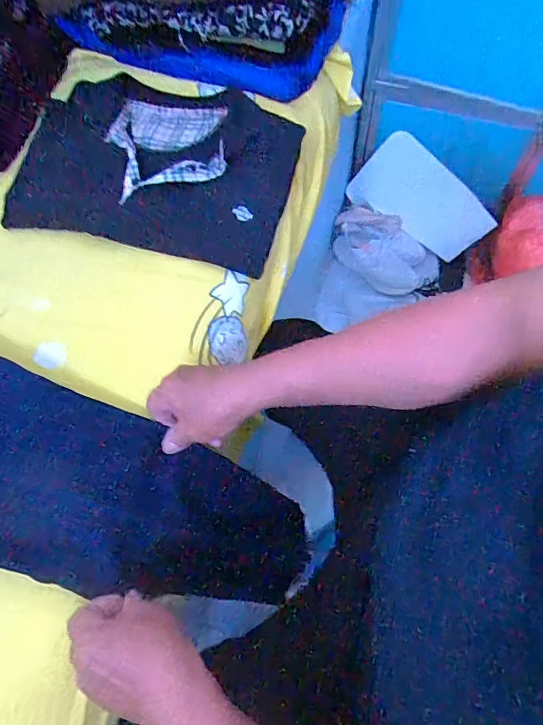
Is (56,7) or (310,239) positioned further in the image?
(310,239)

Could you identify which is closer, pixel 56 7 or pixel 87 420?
pixel 87 420

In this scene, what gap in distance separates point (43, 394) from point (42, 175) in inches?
11.80

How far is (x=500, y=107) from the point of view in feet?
3.192

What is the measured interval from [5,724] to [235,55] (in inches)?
31.47

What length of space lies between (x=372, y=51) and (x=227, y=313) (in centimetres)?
66.0

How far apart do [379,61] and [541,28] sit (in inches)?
10.78

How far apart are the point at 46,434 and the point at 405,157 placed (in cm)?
104.6

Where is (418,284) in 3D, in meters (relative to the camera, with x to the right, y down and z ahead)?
(0.399, -0.212, 1.247)

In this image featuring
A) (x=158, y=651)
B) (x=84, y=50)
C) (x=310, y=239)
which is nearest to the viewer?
(x=158, y=651)

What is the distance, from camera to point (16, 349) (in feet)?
1.690

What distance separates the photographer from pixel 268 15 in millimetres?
551

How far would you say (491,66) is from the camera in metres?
0.913

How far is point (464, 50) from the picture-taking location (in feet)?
2.859

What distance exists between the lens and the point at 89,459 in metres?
0.469

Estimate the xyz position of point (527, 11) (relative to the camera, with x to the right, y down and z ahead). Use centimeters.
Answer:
(42.5, -58.2, 75.9)

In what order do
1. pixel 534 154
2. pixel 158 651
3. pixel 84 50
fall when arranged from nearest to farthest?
pixel 158 651 < pixel 84 50 < pixel 534 154

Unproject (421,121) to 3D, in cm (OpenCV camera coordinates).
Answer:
(34.4, -55.2, 105.3)

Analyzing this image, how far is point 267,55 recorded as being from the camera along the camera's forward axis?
2.023 ft

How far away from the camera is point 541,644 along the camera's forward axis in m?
0.298

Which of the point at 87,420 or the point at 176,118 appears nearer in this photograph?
the point at 87,420

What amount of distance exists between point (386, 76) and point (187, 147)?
1.881 ft

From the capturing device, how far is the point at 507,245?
45.02 inches
